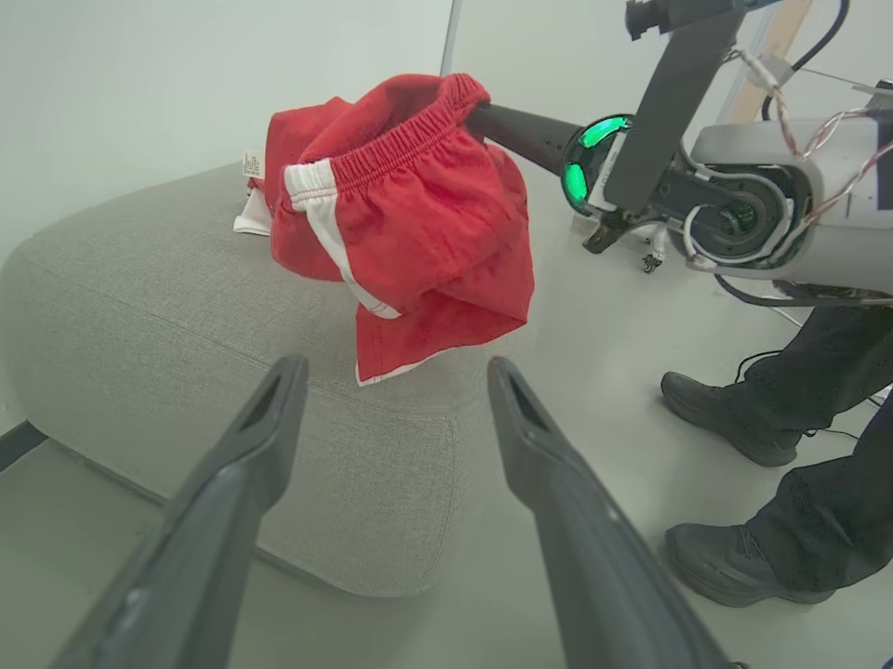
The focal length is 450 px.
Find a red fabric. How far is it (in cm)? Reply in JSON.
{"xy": [429, 184], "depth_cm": 25.5}
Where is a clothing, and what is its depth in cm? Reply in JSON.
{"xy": [862, 503], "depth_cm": 52.9}
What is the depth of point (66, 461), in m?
0.64
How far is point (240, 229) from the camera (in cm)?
49.5
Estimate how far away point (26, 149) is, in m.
0.50
